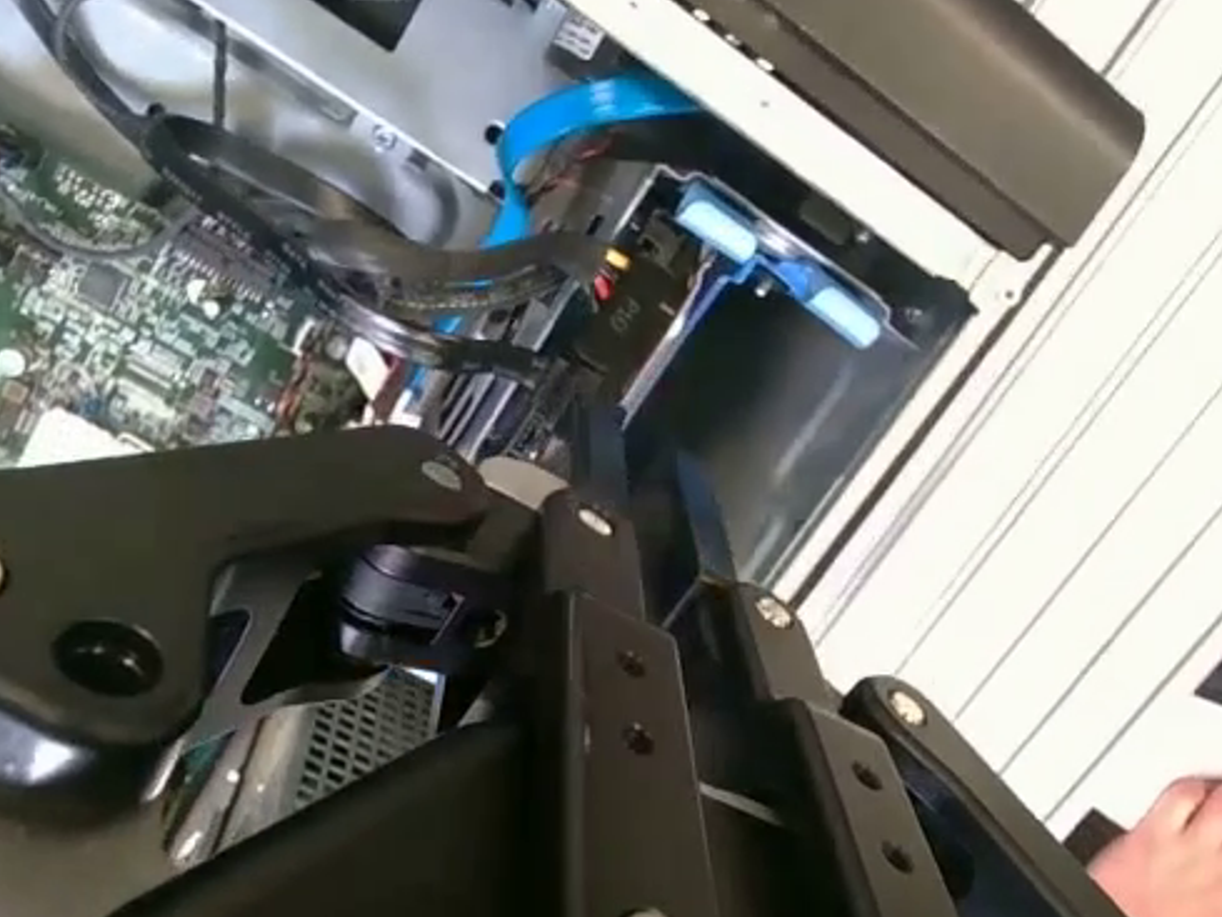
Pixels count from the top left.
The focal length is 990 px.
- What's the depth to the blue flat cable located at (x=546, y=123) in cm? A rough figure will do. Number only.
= 18
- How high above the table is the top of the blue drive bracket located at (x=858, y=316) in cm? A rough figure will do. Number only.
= 16
